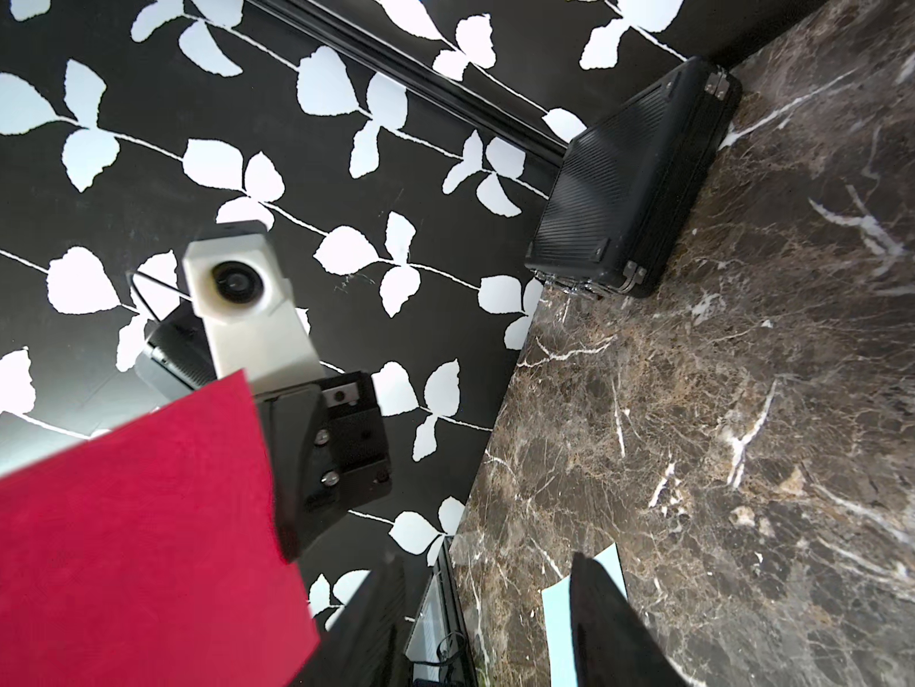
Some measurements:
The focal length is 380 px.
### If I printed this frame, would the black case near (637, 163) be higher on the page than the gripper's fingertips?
Yes.

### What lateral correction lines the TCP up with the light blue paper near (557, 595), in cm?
Close to 7.4 cm right.

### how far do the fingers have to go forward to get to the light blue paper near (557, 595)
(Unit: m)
Close to 0.182 m.

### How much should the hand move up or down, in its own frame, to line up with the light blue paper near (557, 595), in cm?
It's 28.6 cm down in the gripper's frame.

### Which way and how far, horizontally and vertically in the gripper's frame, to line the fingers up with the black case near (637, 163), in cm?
Shift 15.3 cm right and 7.5 cm up.

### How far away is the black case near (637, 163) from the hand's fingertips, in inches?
approx 15.8 in

